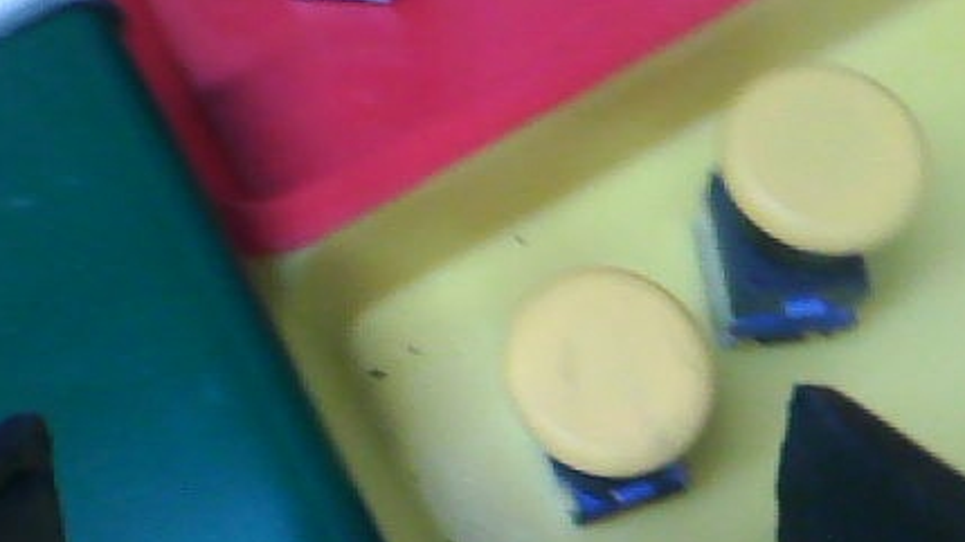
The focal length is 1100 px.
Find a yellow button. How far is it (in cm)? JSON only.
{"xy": [606, 367], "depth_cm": 20.3}
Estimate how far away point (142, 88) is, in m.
0.25
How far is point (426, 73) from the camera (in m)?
0.32
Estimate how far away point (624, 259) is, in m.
0.29
